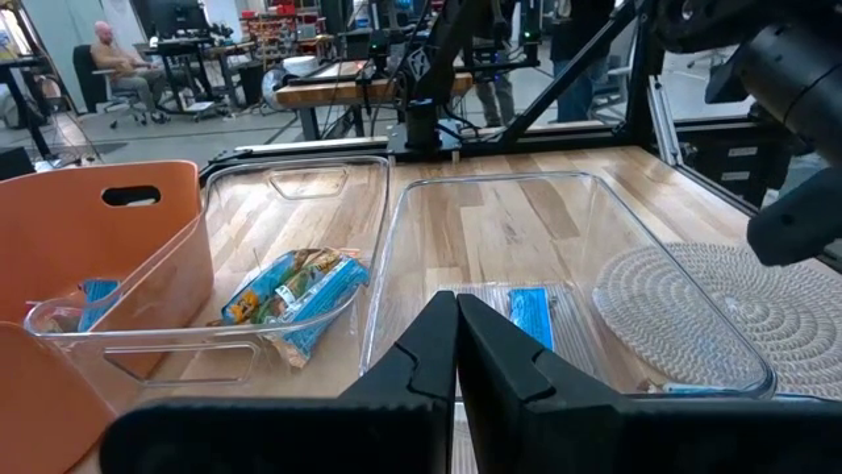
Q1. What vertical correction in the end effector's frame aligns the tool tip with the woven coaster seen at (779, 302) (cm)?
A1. down 10.7 cm

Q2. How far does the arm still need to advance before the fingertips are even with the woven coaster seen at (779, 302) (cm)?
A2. approximately 20.9 cm

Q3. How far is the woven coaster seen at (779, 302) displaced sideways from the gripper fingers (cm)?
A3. right 27.7 cm

